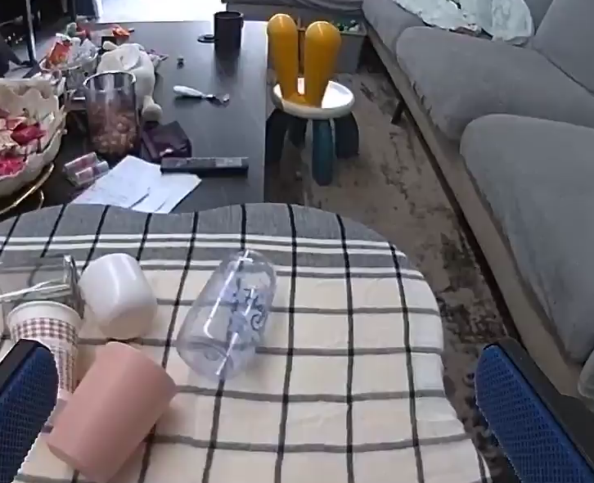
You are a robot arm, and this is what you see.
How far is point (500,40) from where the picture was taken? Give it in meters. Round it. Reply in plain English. Maybe 1.8 m.
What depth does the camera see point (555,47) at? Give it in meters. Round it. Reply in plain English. I'd estimate 1.6 m.
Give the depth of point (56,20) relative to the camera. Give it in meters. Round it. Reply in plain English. The camera is 2.9 m from point (56,20).
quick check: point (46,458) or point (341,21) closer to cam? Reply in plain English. Going with point (46,458).
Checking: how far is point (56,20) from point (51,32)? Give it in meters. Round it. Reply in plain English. Around 0.3 m, point to point.
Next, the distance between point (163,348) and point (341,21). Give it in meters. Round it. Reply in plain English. I'd say 2.3 m.
